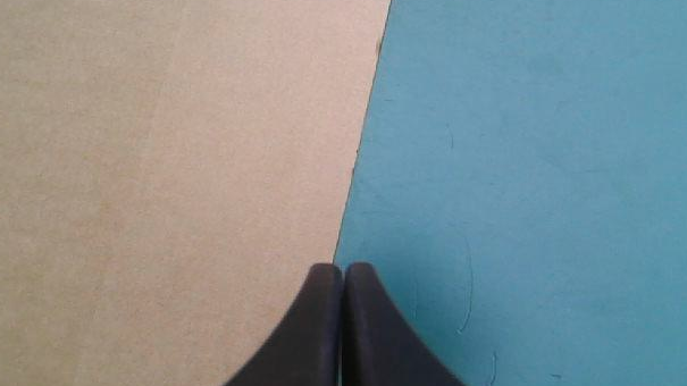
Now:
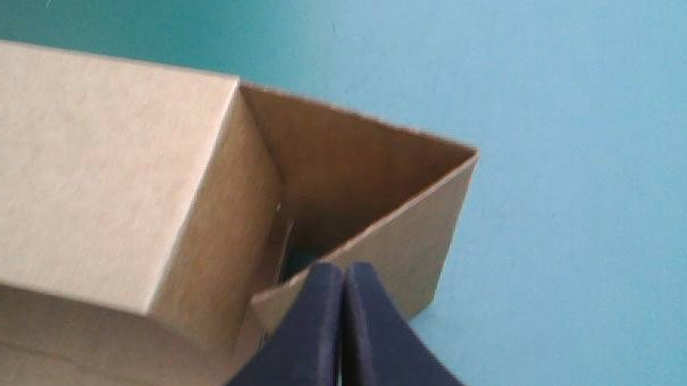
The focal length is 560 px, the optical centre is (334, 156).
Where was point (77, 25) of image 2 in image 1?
out of view
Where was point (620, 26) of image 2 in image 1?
out of view
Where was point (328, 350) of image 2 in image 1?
on the gripper
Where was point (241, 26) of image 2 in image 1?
out of view
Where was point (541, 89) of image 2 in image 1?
out of view
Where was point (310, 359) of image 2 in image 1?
on the gripper
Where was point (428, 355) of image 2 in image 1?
on the gripper
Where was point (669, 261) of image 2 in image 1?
out of view
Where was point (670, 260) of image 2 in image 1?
out of view
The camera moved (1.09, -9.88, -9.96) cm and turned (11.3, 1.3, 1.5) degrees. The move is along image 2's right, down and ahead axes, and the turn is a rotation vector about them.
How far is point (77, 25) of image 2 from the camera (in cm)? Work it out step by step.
Match in image 1: out of view, so can't triangulate
Estimated depth ≈ 48.3 cm
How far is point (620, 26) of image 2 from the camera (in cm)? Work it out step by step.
Match in image 1: out of view, so can't triangulate
Estimated depth ≈ 43.7 cm
